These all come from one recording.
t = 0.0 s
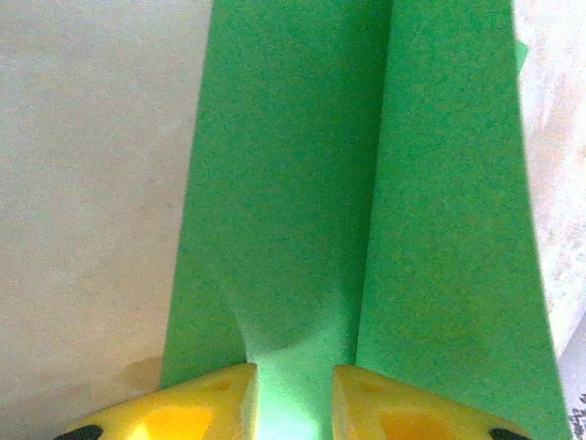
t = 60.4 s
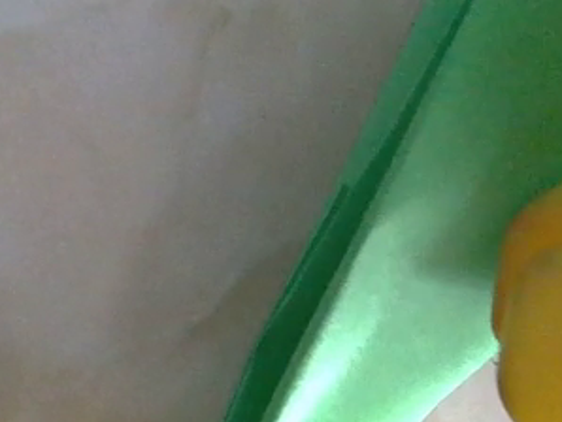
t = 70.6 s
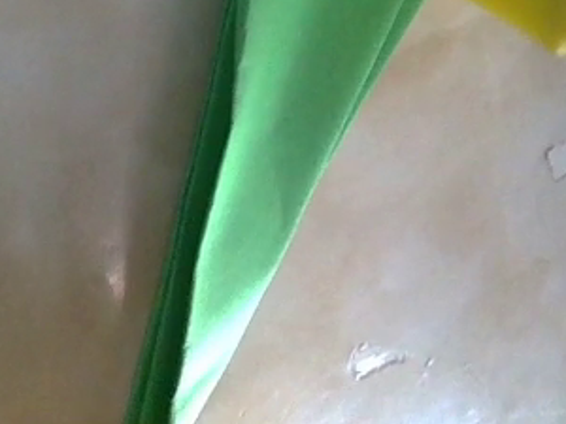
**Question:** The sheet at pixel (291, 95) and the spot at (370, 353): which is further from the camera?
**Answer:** the spot at (370, 353)

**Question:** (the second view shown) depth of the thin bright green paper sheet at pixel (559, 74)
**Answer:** approximately 8.4 cm

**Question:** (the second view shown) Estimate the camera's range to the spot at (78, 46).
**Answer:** approximately 8.2 cm

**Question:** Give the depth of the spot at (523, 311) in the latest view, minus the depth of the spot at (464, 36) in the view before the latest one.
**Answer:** 6.3 cm

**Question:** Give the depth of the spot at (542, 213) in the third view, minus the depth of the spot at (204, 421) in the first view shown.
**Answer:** 7.2 cm

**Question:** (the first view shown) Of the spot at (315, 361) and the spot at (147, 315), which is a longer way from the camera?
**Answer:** the spot at (315, 361)

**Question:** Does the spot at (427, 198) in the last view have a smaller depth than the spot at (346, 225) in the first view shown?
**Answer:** nope

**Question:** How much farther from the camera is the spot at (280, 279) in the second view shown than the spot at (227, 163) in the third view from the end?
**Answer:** 3.0 cm

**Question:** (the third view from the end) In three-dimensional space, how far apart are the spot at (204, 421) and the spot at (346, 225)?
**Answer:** approximately 4.8 cm

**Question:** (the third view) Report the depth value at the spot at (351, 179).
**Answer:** approximately 10.9 cm

